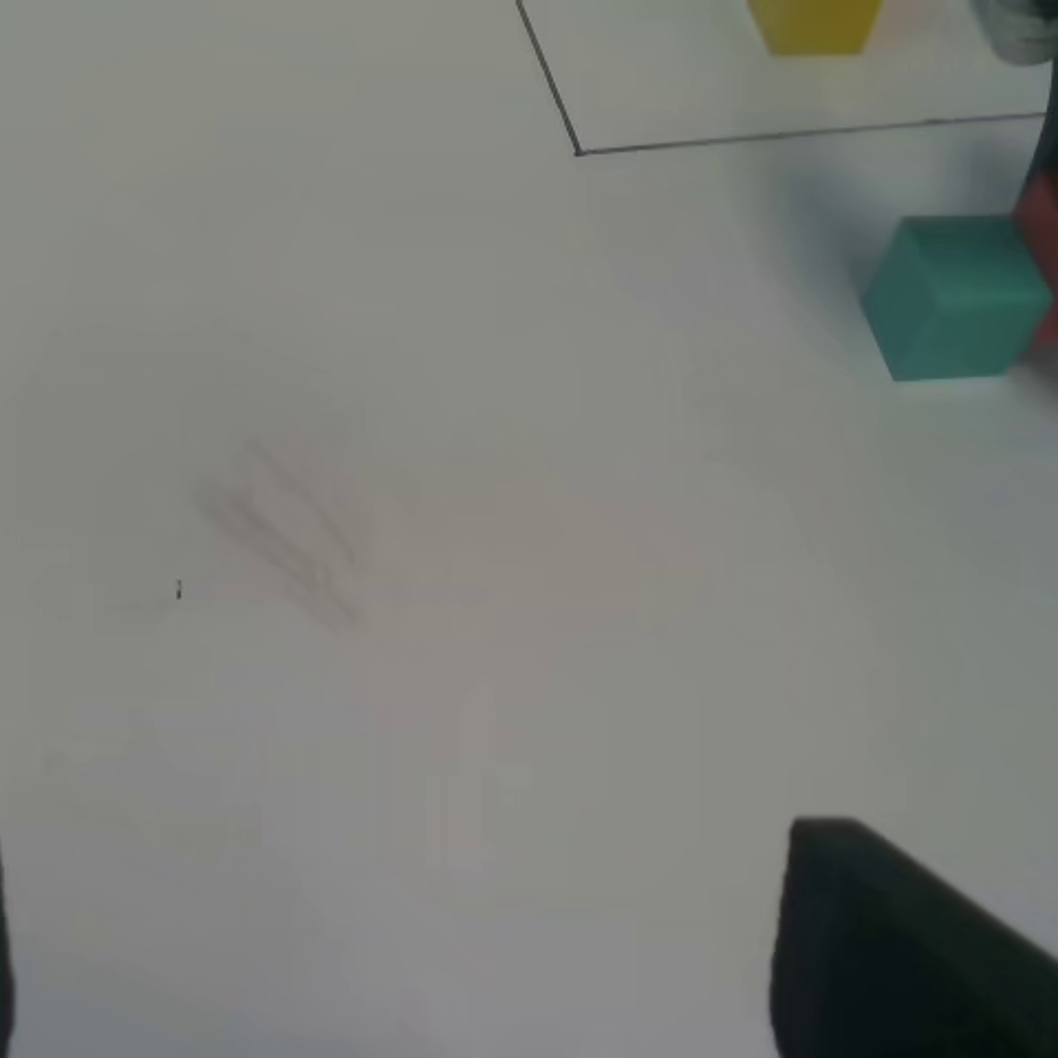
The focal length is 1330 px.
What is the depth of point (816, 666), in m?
0.406
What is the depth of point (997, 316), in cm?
45.0
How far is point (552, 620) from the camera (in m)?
0.409
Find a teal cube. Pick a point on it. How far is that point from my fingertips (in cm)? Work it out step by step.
Where the fingertips would meet: pixel (403, 863), depth ≈ 12.4 cm
Teal cube: pixel (959, 296), depth ≈ 44.6 cm
Ahead = object depth - fingertip depth = 44.6 - 12.4 = 32.2 cm
Right of the fingertips ≈ 19.2 cm
Down from the fingertips ≈ -11.0 cm
Straight-line distance = sqrt(ahead^2 + right^2 + down^2) = sqrt(32.2^2 + 19.2^2 + (-11.0)^2) = 39.1 cm
